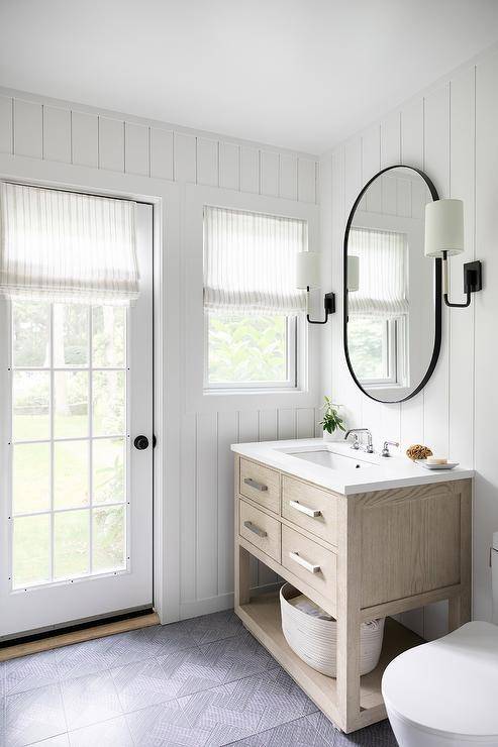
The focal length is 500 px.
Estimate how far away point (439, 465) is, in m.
1.94
